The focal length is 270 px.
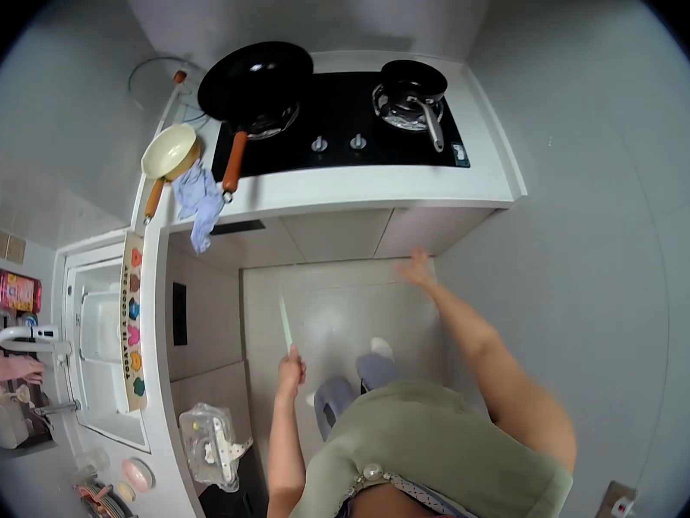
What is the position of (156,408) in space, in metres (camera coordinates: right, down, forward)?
(-0.495, 0.376, 0.478)

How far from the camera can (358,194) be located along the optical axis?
63.6cm

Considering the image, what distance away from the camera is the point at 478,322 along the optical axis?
1.401 ft

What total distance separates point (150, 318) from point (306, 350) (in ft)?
2.57

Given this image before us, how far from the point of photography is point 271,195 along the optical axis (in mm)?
624

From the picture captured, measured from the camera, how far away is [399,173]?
2.110 ft

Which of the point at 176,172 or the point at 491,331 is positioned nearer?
the point at 491,331

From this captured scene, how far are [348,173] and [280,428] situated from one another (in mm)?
589

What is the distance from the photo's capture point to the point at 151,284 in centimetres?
56.1

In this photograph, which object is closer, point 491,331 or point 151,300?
point 491,331

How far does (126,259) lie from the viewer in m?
0.51

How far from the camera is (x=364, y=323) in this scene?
4.120 feet

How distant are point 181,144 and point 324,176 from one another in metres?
0.47

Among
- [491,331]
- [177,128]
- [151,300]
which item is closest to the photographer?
[491,331]

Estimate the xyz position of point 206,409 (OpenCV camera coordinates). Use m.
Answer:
(-0.383, 0.407, 0.571)

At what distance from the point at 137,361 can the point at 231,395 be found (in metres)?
0.52

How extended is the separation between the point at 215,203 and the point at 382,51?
71.5 cm

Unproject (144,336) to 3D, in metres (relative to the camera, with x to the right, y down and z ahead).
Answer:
(-0.526, 0.190, 0.527)

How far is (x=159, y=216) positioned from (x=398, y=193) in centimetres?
65.8

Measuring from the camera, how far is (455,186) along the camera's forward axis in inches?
25.31

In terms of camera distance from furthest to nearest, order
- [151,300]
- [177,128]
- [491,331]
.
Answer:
1. [177,128]
2. [151,300]
3. [491,331]

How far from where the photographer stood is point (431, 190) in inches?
25.19
